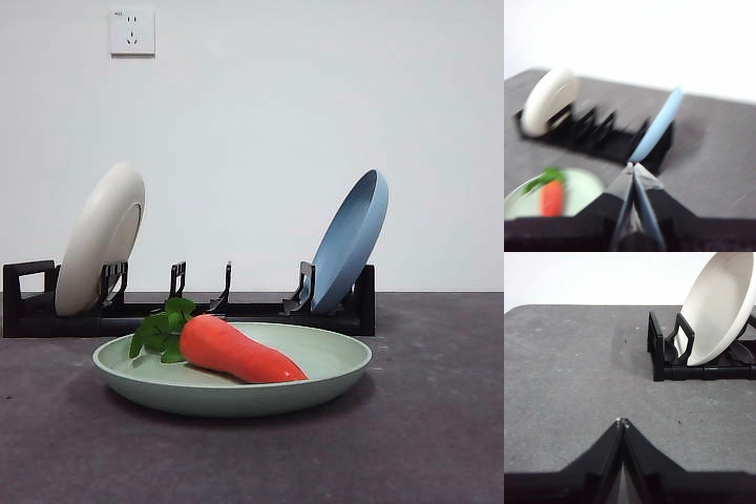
> What's the camera depth reading for the cream-white plate located at (720, 306)? In mm, please. Number only.
396
> Depth of the spot at pixel (716, 347) from the viewer? In mm, please. Number only.
329
> I need to know: is the plate rack located at (713, 365) nearer the camera than the spot at pixel (748, 329) is? Reply YES or NO.
YES.
> From where this photo was taken, how far away is the spot at pixel (592, 312)? In mm, please. Number only.
680
